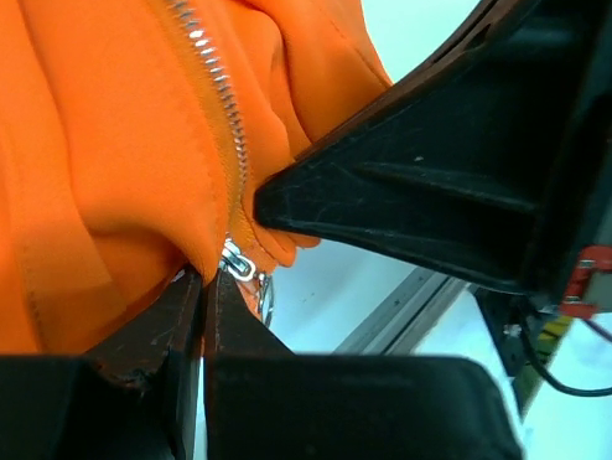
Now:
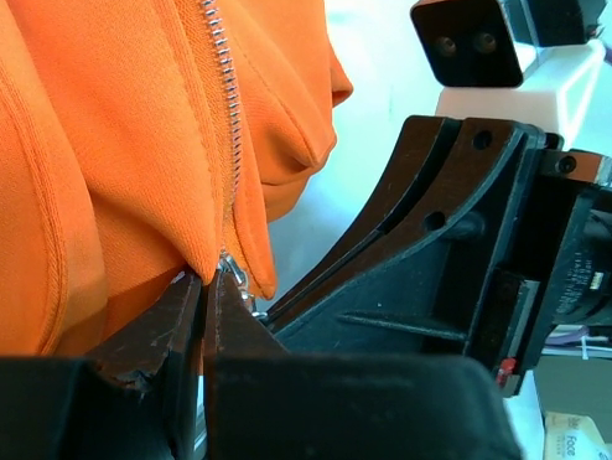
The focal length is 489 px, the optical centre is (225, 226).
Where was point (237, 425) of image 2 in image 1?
on the gripper
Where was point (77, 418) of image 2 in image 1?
on the gripper
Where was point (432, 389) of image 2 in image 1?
on the gripper
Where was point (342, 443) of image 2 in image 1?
on the gripper
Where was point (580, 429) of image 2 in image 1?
out of view
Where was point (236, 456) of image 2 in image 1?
on the gripper
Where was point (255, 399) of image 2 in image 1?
on the gripper
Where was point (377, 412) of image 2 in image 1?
on the gripper
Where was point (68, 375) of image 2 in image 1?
on the gripper
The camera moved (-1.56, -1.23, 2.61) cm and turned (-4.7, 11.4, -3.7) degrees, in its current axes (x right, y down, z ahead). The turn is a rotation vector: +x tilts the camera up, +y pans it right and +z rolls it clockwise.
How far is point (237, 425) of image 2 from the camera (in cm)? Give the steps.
Same point in image 1: it moves with the camera, so can't triangulate
Estimated depth ≈ 3.1 cm
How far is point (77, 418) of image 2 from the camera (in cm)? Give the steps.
Same point in image 1: it moves with the camera, so can't triangulate
Estimated depth ≈ 4.0 cm
